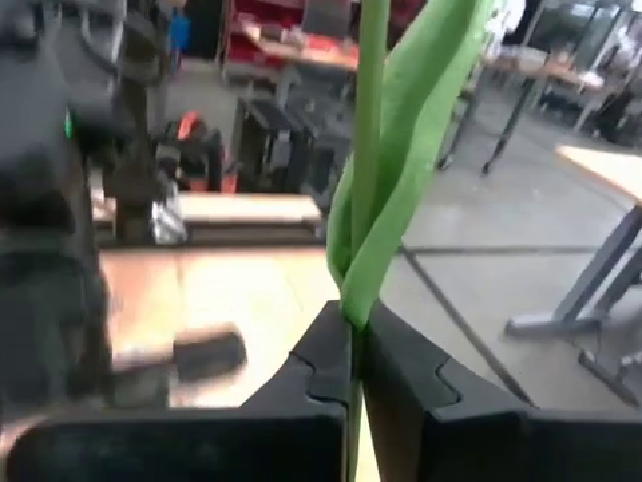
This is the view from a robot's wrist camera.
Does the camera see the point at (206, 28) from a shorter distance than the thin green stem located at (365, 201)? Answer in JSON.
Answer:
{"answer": false}
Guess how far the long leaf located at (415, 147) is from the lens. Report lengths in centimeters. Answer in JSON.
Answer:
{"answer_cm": 8.9}
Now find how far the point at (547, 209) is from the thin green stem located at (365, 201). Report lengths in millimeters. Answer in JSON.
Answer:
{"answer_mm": 4086}
